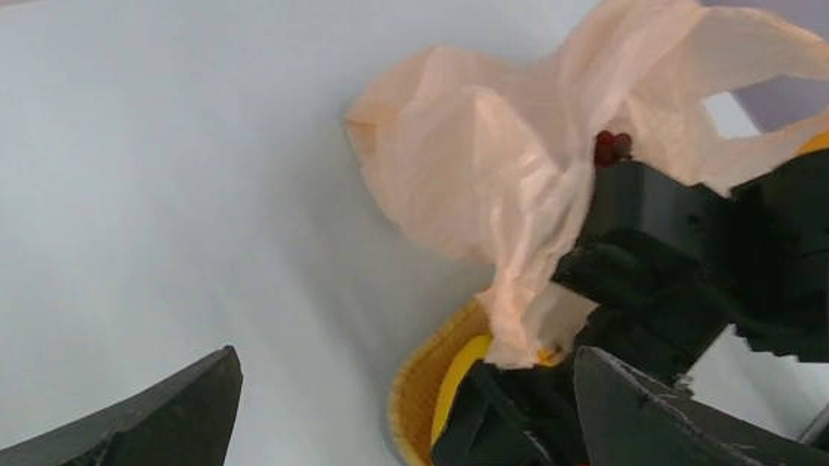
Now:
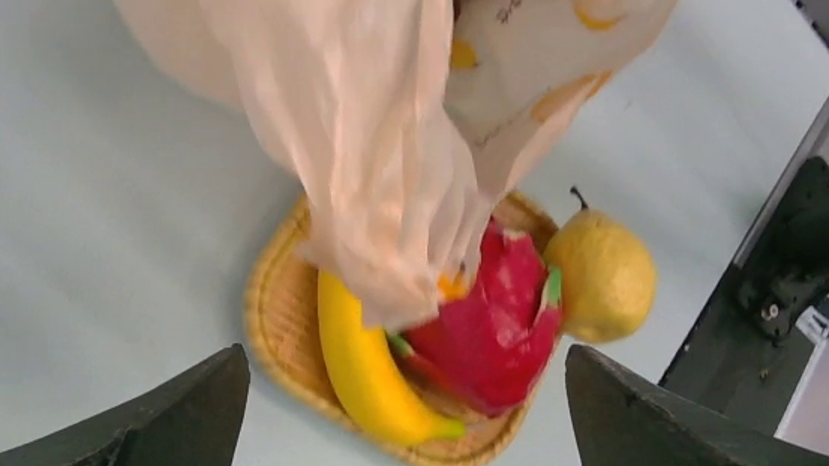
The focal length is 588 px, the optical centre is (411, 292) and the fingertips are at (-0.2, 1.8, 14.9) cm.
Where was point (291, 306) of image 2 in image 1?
[423, 398]
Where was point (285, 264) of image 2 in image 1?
[426, 366]
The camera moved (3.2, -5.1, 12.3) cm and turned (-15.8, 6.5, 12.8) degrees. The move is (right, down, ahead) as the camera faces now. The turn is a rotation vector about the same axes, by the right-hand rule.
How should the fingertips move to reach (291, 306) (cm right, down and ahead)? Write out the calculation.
Same point in image 1: (423, 398)
Lens distortion: small
Without the rotation = (423, 398) rotated by (15.8, -6.5, -12.8) degrees = (361, 238)
Disparity in x = 361 - 291 = 70 px
Pixels from centre = 361 - 411 = -50 px
Depth = (focal length * move right - pixels from centre * move ahead) / disparity = (588 * 3.2 - (-50) * 12.3) / 70 = (1881.6 - (-615)) / 70 = 2496.6 / 70 = 35.7 cm
Right of the camera = (x - centre x) * depth / focal length = (291 - 411) * 35.7 / 588 = -7.3 cm
Down from the camera = (y - centre y) * depth / focal length = (306 - 292) * 35.7 / 588 = 0.9 cm
From the fingertips = (right, down, depth) - fingertips = (-7.3, 0.9, 35.7) - (-0.2, 1.8, 14.9) = (-7.1, -0.9, 20.8) cm
Between the fingers? no
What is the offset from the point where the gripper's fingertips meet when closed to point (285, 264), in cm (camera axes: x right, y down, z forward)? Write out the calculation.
Same point in image 1: (426, 366)
Lens distortion: small
Without the rotation = (426, 366) rotated by (15.8, -6.5, -12.8) degrees = (357, 206)
Disparity in x = 357 - 285 = 72 px
Pixels from centre = 357 - 411 = -54 px
Depth = (focal length * move right - pixels from centre * move ahead) / disparity = (588 * 3.2 - (-54) * 12.3) / 72 = (1881.6 - (-664.2)) / 72 = 2545.8 / 72 = 35.4 cm
Right of the camera = (x - centre x) * depth / focal length = (285 - 411) * 35.4 / 588 = -7.6 cm
Down from the camera = (y - centre y) * depth / focal length = (264 - 292) * 35.4 / 588 = -1.7 cm
From the fingertips = (right, down, depth) - fingertips = (-7.6, -1.7, 35.4) - (-0.2, 1.8, 14.9) = (-7.4, -3.5, 20.5) cm
Between the fingers? no
